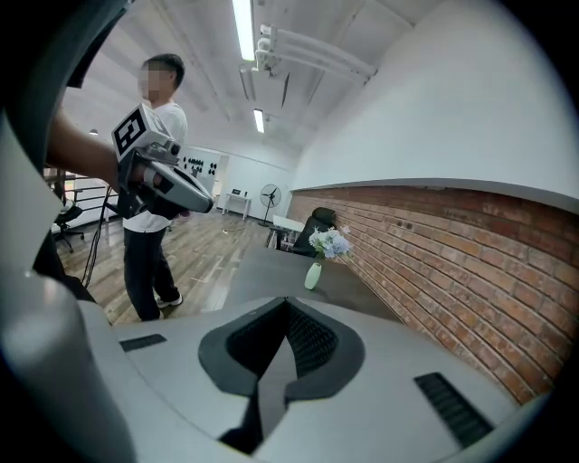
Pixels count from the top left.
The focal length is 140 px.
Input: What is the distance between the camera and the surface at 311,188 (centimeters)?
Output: It's 241.6 cm away.
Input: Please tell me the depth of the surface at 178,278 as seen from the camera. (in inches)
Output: Its depth is about 48.4 in.
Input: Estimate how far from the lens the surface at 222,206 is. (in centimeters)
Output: Maybe 458.7 cm.
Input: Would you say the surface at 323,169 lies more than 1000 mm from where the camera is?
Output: yes
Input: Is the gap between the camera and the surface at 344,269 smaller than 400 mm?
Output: no
